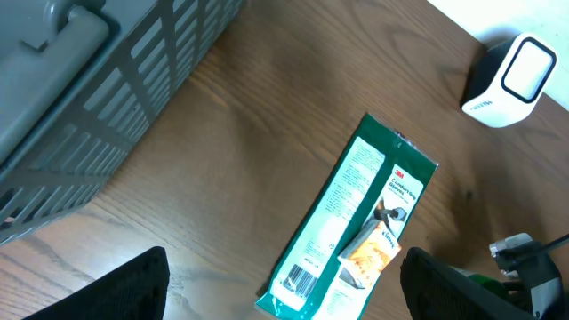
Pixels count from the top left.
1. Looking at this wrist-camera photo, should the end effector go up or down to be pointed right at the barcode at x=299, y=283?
down
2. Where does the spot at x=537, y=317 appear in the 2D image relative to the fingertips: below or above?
below
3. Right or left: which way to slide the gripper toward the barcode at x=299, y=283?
right
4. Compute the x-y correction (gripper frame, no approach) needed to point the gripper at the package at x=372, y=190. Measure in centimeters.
right by 11.9, down by 14.4
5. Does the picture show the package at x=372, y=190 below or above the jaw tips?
above
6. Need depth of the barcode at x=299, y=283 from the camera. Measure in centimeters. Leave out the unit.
36.0
